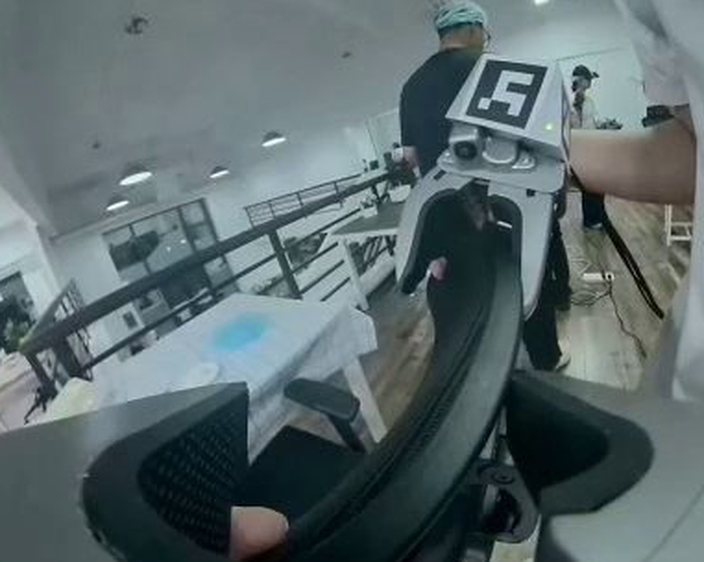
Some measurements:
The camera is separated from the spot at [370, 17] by 315 cm.
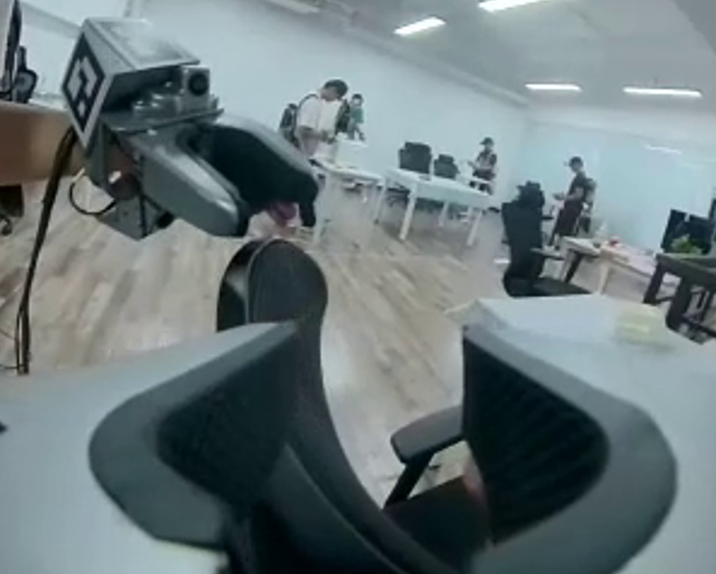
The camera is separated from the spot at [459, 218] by 594 cm.
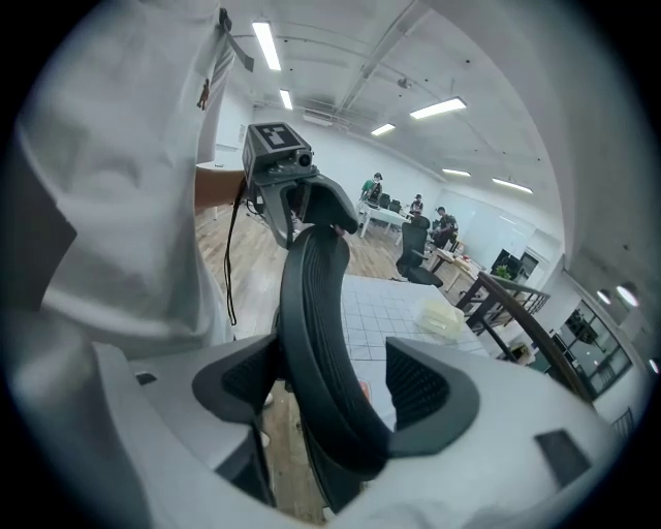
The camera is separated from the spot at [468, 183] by 413 cm.
